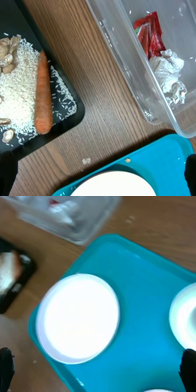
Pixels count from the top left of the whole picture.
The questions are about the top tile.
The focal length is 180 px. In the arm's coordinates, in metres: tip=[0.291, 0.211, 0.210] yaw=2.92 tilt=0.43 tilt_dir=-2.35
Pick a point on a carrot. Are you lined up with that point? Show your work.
Carrot: pixel (41, 93)
Spot straight below the gripper: (71, 106)
Gap right in the picture ≈ -0.047 m
Gap up in the picture ≈ 0.024 m
Picture right, in the arm's axes = (cos(yaw), sin(yaw)) = (cos(2.92), sin(2.92)) = (-0.976, 0.220)
Picture up, in the arm's axes = (-sin(yaw), cos(yaw)) = (-0.220, -0.976)
Move = gap right × picture right + gap up × picture up = -0.047 × (-0.976, 0.220) + 0.024 × (-0.220, -0.976) = (0.041, -0.034) m
Target = tip + move = (0.291, 0.211) + (0.041, -0.034) = (0.332, 0.177) m
Length of the move = √(0.041² + (-0.034)²) = 0.053 m
Lined up (within 0.02 m)? 0.053 ≥ 0.02, so no
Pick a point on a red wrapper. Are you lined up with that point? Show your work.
Red wrapper: pixel (150, 35)
Spot straight below the gripper: (71, 106)
Gap right in the picture ≈ 0.125 m
Gap up in the picture ≈ 0.118 m
Picture right, in the arm's axes = (cos(yaw), sin(yaw)) = (cos(2.92), sin(2.92)) = (-0.976, 0.220)
Picture up, in the arm's axes = (-sin(yaw), cos(yaw)) = (-0.220, -0.976)
Move = gap right × picture right + gap up × picture up = 0.125 × (-0.976, 0.220) + 0.118 × (-0.220, -0.976) = (-0.148, -0.088) m
Target = tip + move = (0.291, 0.211) + (-0.148, -0.088) = (0.143, 0.123) m
Length of the move = √((-0.148)² + (-0.088)²) = 0.172 m
Lined up (within 0.02 m)? 0.172 ≥ 0.02, so no
